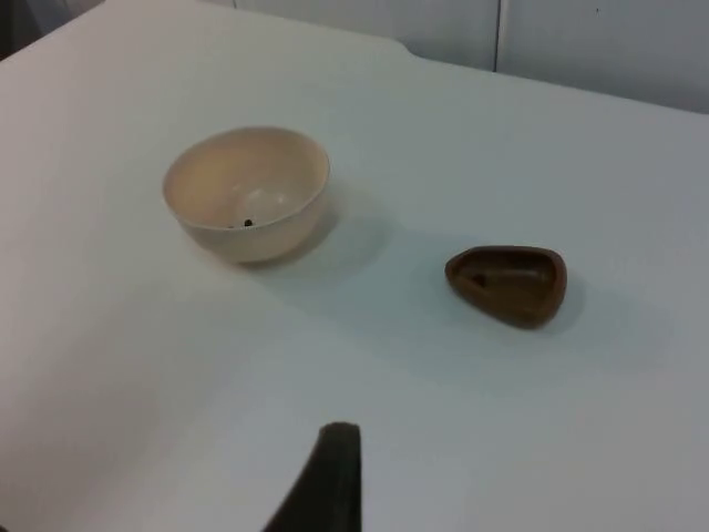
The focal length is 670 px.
Question: How much distance separates the camera from the spot at (483, 286) in m? Reply in plain English.
Answer: I'd say 0.557 m.

Question: how far away is the spot at (535, 164) from the camera in this shot
Answer in m. Reply in plain English.
Answer: The spot at (535, 164) sits about 0.673 m away.

Question: Checking: how far is the spot at (195, 62) from my camera right now in m? Reply in plain English.
Answer: The camera is 0.886 m from the spot at (195, 62).

Question: Estimate depth: the spot at (546, 508). Answer in m. Reply in plain English.
Answer: Estimated at 0.426 m.

Question: How far back from the lens is the spot at (480, 344) in m? Reply in plain English.
Answer: I'd estimate 0.522 m.

Question: How far from the camera would you say the spot at (130, 173) is in m? Reply in plain English.
Answer: About 0.722 m.

Question: Would the spot at (101, 254) be more than 0.3 m from the camera in this shot?
Answer: Yes

Question: If I drew a straight line from the spot at (101, 254) to the spot at (483, 286), how long would it be in m? Reply in plain English.
Answer: Approximately 0.353 m.

